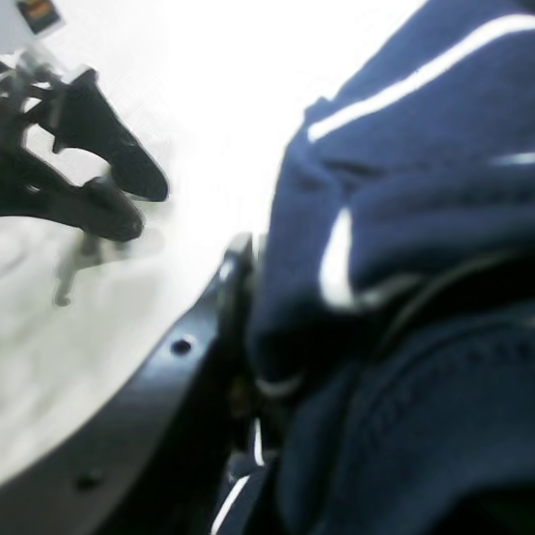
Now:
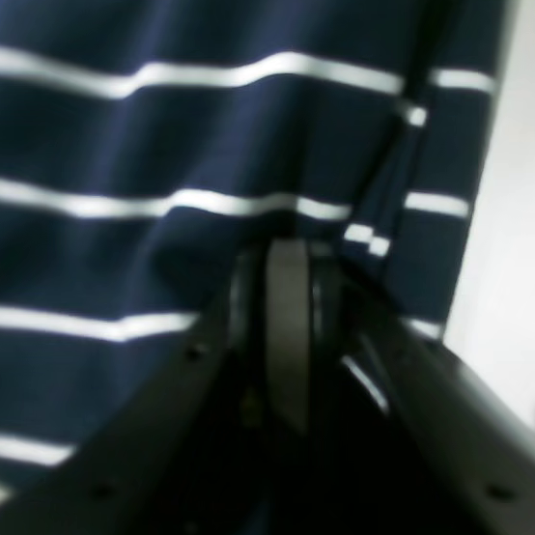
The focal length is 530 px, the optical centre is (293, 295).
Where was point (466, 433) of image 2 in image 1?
on the gripper
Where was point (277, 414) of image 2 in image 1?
moved
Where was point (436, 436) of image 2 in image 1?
on the gripper
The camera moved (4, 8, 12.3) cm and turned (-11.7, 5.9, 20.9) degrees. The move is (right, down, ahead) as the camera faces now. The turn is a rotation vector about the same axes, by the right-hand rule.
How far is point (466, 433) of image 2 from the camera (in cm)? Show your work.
In image 1: it moves with the camera, so can't triangulate
Depth ≈ 6.7 cm
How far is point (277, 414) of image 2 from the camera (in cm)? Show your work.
In image 1: it moved, so can't triangulate
Depth ≈ 9.5 cm
